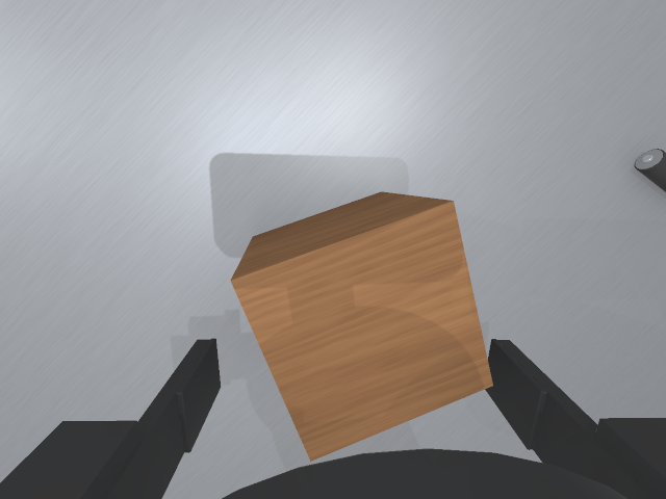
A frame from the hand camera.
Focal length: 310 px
(1) Estimate the true distance between the spot at [221, 460] and the cube at [364, 316].
A) 4.7 inches
B) 3.1 inches
Solution: A)
(2) Between the cube at [364, 316] and the spot at [488, 148], which is nearer the lens?
A) the cube at [364, 316]
B) the spot at [488, 148]
Solution: A)
(3) In three-dimensional space, how far apart are the spot at [238, 133] and the spot at [394, 84]?
A) 3.7 inches
B) 5.7 inches
C) 2.4 inches
Solution: C)
